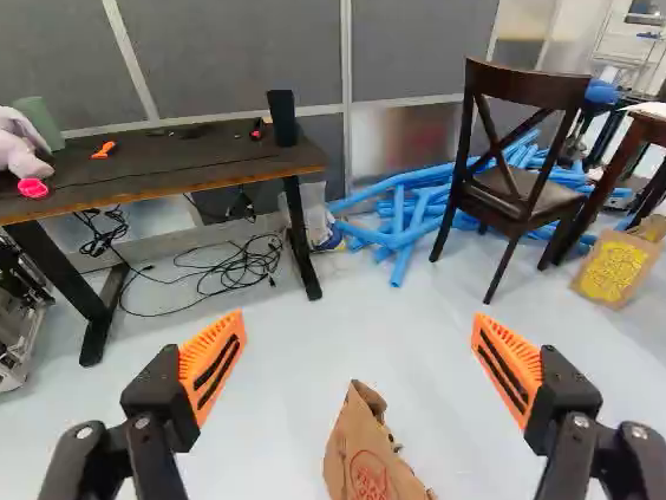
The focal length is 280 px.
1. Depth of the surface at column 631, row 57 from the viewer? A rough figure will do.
4.11 m.
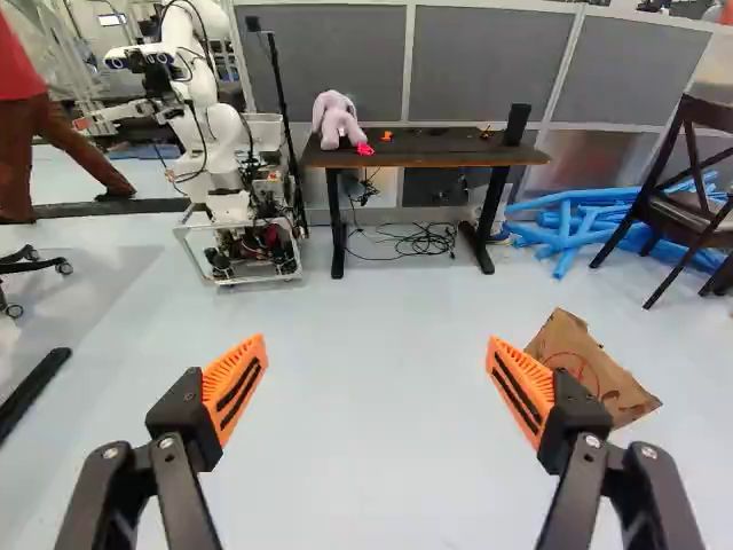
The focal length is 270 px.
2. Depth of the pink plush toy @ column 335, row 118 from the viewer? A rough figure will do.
1.18 m.
